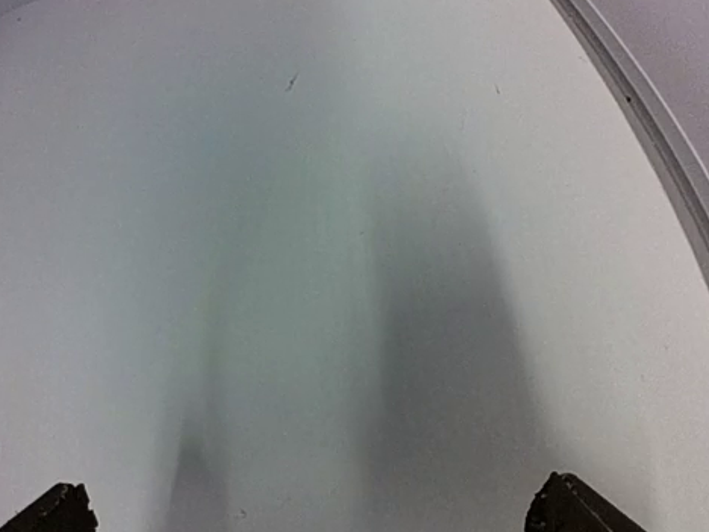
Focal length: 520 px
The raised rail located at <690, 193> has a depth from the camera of 178 mm.
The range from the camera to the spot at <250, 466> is 142 mm.
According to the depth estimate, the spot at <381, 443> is 142 mm from the camera.
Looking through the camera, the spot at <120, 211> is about 198 mm away.
